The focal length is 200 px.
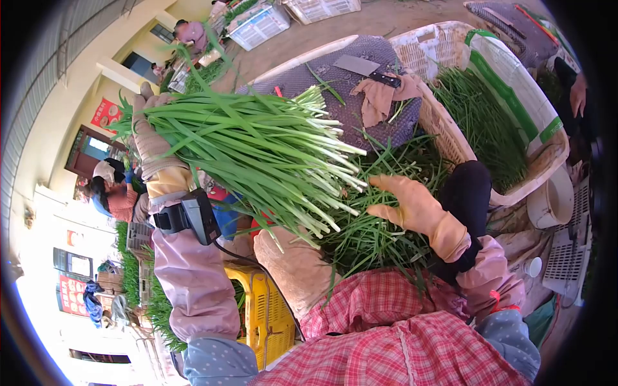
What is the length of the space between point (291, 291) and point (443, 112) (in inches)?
23.30

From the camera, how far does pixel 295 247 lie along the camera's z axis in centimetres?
46.5

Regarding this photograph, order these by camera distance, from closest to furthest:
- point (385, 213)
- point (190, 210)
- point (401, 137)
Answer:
point (190, 210) < point (385, 213) < point (401, 137)

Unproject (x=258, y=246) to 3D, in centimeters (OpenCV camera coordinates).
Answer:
(-11.0, 14.4, 47.0)

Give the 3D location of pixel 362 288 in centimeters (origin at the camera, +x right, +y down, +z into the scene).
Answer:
(11.5, 19.1, 33.3)

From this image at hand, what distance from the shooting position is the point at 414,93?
0.427 meters

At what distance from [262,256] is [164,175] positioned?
32.2 centimetres

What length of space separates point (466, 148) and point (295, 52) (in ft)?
5.245

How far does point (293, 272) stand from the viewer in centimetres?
43.5

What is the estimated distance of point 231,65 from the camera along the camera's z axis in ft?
6.385

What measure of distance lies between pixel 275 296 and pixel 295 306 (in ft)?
0.863

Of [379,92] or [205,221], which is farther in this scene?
[379,92]

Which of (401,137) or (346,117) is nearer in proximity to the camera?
(401,137)

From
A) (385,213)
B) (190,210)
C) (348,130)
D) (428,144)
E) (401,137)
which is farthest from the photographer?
(428,144)

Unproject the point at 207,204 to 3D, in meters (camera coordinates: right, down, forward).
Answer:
(-0.112, 0.019, 0.215)

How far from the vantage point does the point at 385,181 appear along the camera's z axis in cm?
33.1

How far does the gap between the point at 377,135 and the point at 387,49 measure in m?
0.363

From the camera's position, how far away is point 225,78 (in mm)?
1879

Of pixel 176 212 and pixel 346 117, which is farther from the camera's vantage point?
pixel 346 117

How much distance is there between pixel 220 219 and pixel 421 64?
106.5 centimetres

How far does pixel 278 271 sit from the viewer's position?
1.436 feet

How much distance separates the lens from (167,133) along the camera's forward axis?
197 millimetres

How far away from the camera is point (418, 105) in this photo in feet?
1.422
